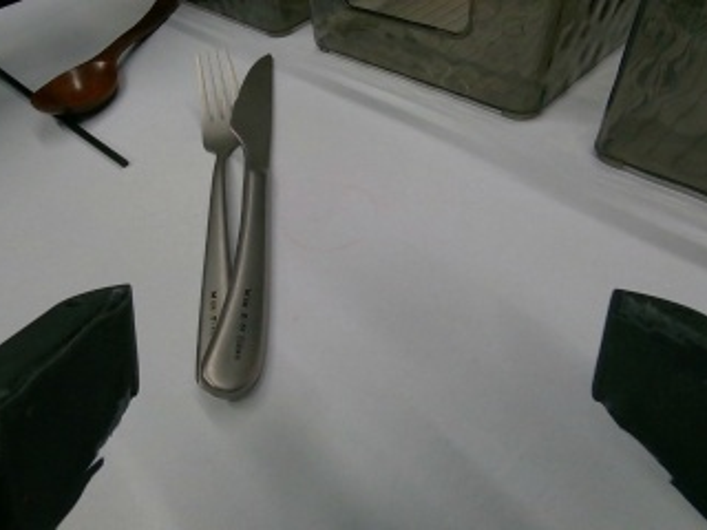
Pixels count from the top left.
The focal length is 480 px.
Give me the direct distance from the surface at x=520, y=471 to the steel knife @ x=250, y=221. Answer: 129 mm
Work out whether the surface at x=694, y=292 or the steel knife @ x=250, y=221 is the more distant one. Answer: the steel knife @ x=250, y=221
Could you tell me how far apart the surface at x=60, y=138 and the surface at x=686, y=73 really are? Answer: 295 mm
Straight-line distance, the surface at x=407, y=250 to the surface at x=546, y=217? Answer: 53 mm
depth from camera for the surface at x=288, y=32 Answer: 310 mm
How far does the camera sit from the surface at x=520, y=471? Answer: 129 mm
